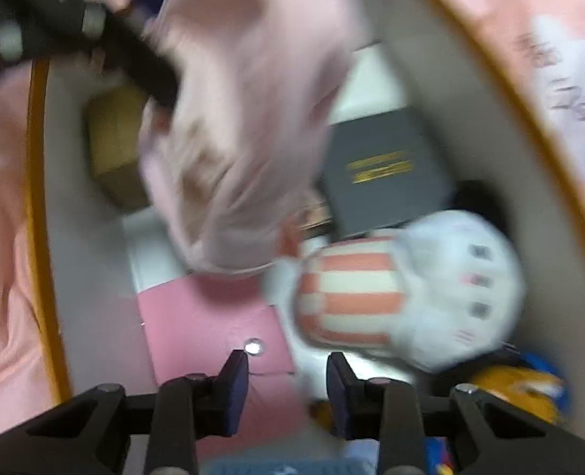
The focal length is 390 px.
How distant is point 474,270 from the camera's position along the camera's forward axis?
0.636 feet

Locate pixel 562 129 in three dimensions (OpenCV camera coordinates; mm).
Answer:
(224, -94, 273)

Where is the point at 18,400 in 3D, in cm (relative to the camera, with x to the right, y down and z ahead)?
(-18.9, 10.8, 21.3)

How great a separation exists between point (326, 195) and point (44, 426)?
0.211m

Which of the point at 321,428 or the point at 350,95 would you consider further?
the point at 350,95

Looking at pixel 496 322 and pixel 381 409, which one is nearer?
pixel 381 409

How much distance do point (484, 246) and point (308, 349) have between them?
0.118m

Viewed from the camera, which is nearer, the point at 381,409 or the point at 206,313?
the point at 381,409

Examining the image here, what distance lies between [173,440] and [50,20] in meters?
0.113

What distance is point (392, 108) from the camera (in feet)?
0.884

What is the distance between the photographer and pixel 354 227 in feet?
0.790

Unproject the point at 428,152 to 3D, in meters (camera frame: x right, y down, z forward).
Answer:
(0.090, -0.057, 0.254)

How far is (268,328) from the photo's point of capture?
9.36 inches

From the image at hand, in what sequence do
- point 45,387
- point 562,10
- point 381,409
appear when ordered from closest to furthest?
point 381,409 < point 45,387 < point 562,10

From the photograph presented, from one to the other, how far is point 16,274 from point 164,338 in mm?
117

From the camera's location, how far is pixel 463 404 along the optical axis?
0.256 feet

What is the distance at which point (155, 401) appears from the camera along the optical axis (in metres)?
0.085

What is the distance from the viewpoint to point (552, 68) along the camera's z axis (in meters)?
0.279

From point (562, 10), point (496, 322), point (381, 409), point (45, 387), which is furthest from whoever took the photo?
point (562, 10)

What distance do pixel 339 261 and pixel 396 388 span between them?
0.120 meters

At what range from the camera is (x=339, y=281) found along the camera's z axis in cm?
20.3

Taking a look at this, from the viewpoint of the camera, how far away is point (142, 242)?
0.256m

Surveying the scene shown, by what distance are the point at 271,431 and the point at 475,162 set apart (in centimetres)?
21.0
